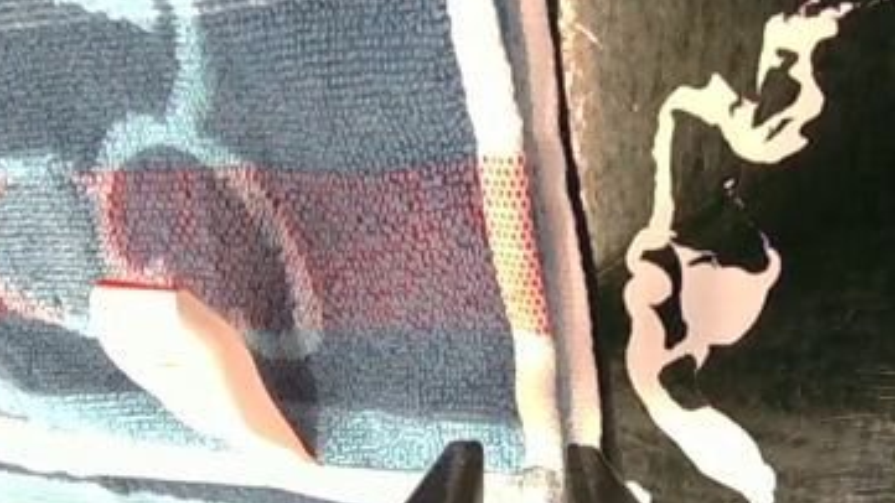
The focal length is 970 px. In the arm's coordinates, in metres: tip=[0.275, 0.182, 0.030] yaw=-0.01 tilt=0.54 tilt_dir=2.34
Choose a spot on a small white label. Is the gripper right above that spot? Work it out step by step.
Small white label: pixel (197, 367)
Where the gripper would land: (559, 415)
Error right in the picture ≈ -0.059 m
Error up in the picture ≈ 0.006 m
Picture right, in the arm's axes = (cos(yaw), sin(yaw)) = (cos(-0.01), sin(-0.01)) = (1.000, -0.010)
Picture up, in the arm's axes = (-sin(yaw), cos(yaw)) = (0.010, 1.000)
Move = error right × picture right + error up × picture up = -0.059 × (1.000, -0.010) + 0.006 × (0.010, 1.000) = (-0.059, 0.007) m
New position = tip + move = (0.275, 0.182) + (-0.059, 0.007) = (0.216, 0.189) m
Length of the move = √((-0.059)² + 0.007²) = 0.059 m
Lined up (within 0.02 m)? 0.059 ≥ 0.02, so no
